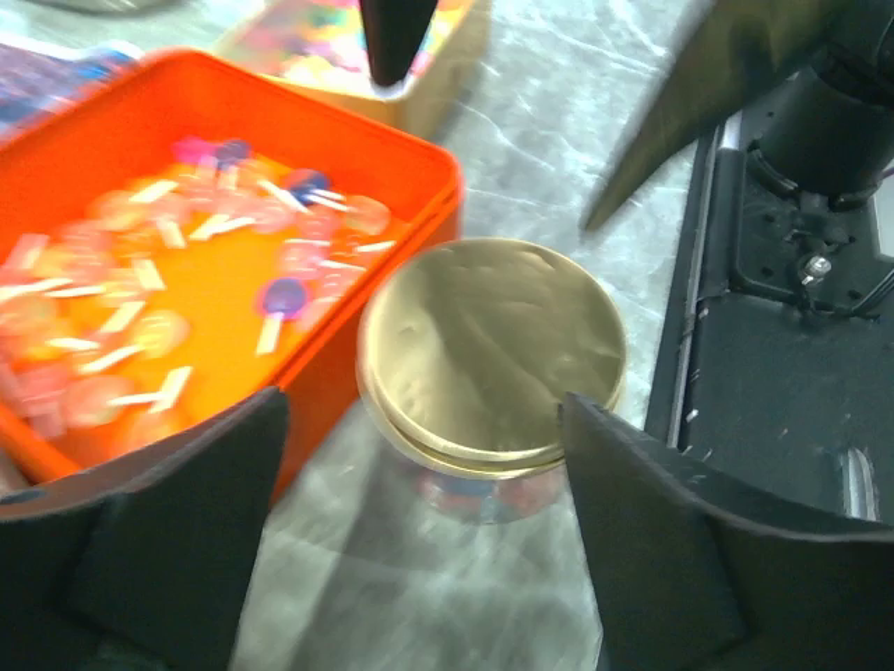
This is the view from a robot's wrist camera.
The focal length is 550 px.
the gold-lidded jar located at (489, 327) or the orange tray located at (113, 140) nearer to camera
the gold-lidded jar
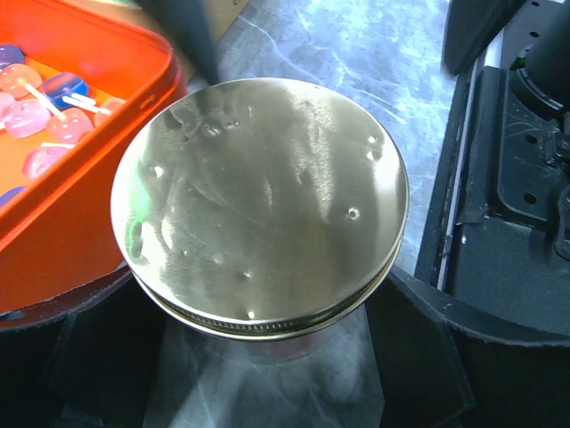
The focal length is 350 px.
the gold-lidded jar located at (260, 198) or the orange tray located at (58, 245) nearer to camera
the gold-lidded jar
